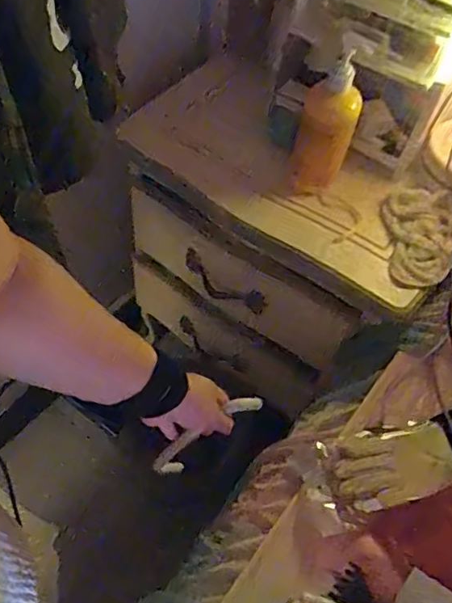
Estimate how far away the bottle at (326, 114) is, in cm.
72.9
